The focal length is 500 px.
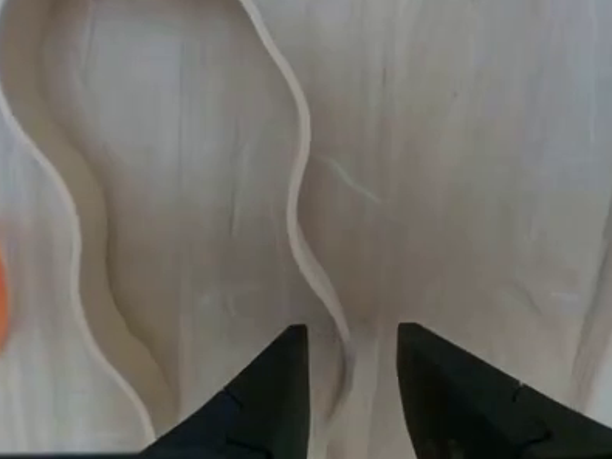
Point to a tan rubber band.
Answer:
(84,262)

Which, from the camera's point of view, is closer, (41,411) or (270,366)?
(270,366)

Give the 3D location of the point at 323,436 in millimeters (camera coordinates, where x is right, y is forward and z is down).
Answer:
(4, 118, 50)

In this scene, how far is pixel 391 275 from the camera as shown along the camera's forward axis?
11.0cm

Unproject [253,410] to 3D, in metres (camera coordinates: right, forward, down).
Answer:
(-0.007, 0.067, 0.024)

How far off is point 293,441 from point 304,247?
44mm

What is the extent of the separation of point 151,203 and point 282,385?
5.1cm

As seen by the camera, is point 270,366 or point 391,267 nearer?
point 270,366

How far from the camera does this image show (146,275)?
0.109 meters

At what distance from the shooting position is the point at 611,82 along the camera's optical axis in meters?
0.102

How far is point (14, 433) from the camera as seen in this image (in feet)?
0.382

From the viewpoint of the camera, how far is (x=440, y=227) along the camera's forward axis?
108 millimetres

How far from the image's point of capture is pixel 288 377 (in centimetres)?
7.8

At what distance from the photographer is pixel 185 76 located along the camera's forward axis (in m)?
0.100

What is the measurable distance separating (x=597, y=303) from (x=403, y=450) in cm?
5.6

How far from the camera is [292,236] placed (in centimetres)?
10.7
